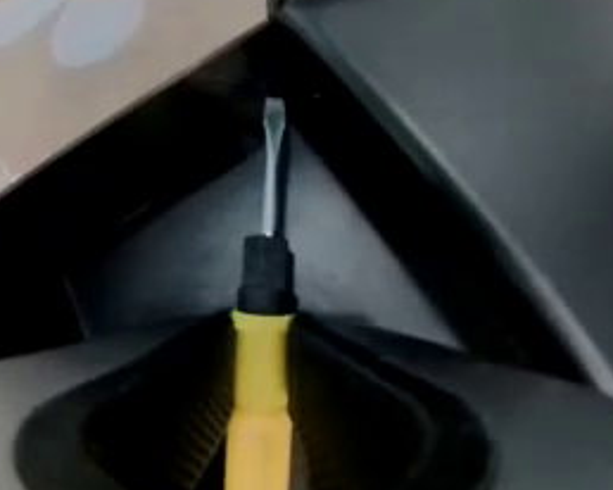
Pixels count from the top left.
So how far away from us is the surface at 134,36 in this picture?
Around 6.2 in.
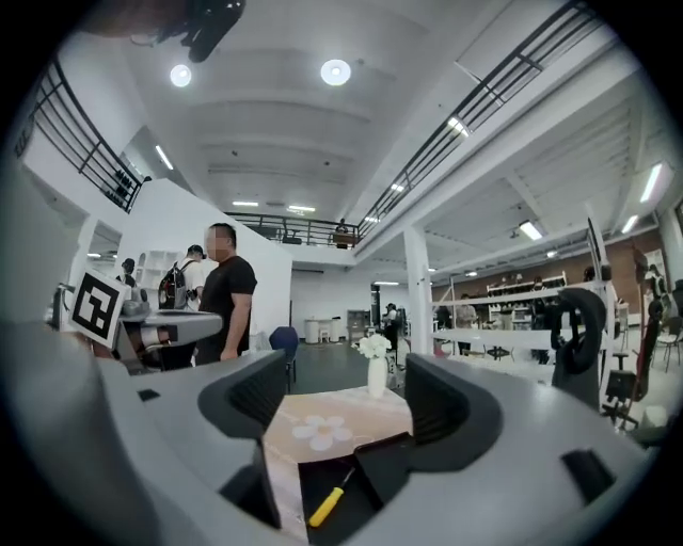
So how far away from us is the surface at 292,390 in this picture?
Around 76.3 in.
